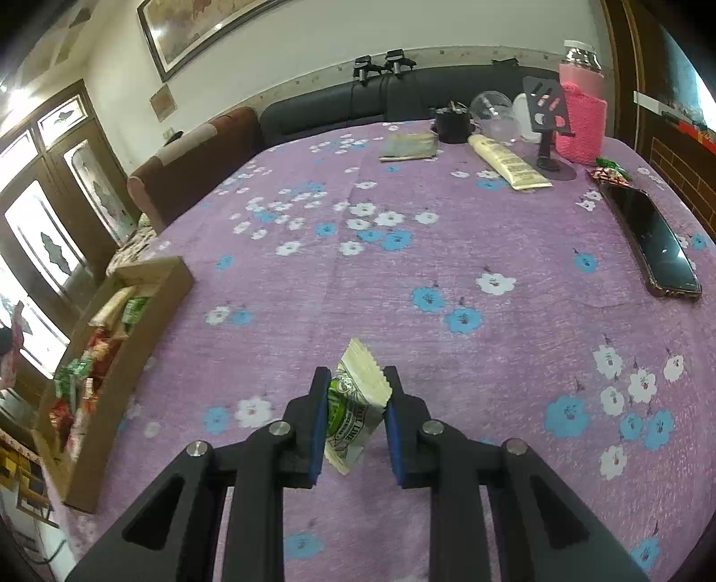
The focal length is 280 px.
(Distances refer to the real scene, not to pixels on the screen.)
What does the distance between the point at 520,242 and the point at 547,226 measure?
0.04 m

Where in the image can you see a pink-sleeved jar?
(582,130)

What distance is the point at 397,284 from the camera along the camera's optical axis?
0.20m

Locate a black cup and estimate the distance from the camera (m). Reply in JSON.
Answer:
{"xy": [452, 128], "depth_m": 0.347}

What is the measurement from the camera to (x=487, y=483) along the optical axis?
0.198 ft

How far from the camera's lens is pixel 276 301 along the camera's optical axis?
0.715 ft

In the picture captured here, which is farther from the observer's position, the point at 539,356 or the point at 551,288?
the point at 551,288

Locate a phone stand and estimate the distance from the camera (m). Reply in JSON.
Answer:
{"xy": [548, 134], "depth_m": 0.238}

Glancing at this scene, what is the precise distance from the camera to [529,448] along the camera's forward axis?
0.205ft

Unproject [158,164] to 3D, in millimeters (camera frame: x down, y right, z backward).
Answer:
(-685, -969, -961)

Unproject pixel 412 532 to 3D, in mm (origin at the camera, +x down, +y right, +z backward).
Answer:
(104, 25, -92)

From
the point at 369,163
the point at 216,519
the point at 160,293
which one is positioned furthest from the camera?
the point at 369,163

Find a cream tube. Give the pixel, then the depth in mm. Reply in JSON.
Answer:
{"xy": [508, 164], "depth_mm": 251}

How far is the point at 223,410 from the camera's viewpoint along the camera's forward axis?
0.530 ft

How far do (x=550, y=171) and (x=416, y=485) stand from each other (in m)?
0.36

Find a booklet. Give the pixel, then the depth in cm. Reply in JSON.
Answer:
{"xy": [410, 146], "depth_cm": 37.1}

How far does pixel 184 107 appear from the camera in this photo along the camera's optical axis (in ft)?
4.87

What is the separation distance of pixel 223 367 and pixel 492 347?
0.608ft

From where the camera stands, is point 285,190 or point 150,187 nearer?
point 285,190

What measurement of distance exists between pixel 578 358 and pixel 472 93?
1.35 m

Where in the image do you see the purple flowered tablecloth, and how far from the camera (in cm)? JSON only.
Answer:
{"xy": [403, 269], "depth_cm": 20.3}

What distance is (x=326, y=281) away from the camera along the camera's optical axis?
0.22 m

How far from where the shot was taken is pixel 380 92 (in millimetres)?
1048
